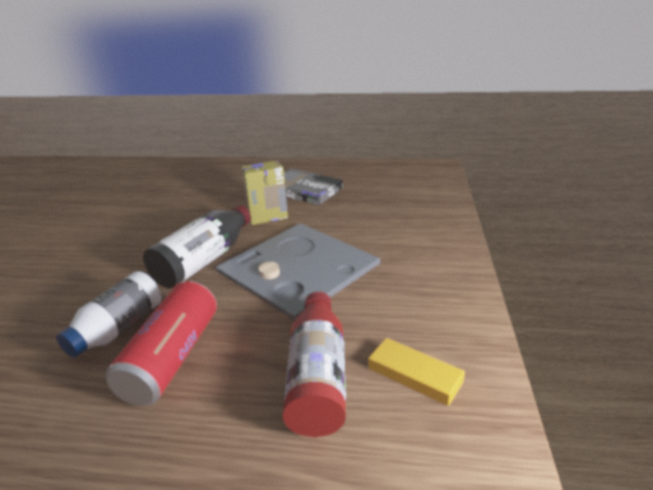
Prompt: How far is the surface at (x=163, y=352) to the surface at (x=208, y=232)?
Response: 8.4 inches

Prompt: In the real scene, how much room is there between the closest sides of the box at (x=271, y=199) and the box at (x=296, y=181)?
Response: 1.6 inches

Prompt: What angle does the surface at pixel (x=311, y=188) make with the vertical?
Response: 89 deg

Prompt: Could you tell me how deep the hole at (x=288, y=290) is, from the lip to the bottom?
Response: 0.3 inches

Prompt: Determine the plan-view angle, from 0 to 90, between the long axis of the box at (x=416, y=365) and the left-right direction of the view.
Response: 35 deg

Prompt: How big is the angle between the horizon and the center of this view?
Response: 31 deg

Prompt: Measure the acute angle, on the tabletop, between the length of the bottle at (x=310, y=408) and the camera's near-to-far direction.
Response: 2 deg

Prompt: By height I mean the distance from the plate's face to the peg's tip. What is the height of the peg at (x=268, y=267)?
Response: 0.4 inches

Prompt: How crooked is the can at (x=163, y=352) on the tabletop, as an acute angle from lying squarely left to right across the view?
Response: 77 deg

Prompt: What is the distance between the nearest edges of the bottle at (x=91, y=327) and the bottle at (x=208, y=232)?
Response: 1.2 inches

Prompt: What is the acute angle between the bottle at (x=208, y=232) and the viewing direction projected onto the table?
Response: 33 deg

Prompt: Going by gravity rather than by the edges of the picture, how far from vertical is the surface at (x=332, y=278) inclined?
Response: 89 deg

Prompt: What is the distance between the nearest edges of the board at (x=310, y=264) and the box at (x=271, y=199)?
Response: 1.5 inches

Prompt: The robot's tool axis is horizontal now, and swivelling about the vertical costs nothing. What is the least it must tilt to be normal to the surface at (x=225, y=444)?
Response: 90 deg

